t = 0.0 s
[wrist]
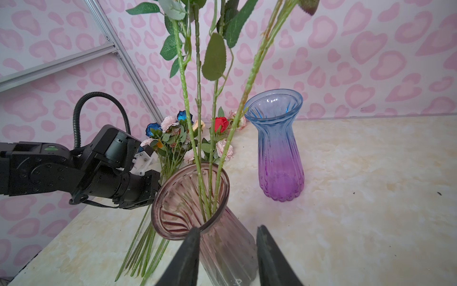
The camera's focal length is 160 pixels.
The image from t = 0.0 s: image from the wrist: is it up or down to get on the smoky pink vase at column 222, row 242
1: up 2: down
2
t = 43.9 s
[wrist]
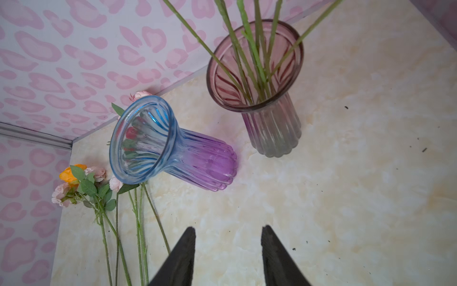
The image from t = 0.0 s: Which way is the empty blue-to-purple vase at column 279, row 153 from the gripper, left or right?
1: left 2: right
2
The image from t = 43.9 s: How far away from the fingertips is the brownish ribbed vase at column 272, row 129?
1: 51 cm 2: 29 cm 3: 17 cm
3
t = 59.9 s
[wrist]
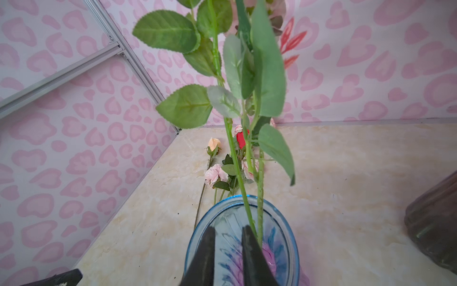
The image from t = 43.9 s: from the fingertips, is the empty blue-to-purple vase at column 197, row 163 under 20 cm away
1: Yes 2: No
1
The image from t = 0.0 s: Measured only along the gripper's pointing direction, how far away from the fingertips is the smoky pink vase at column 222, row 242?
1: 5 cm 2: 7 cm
2
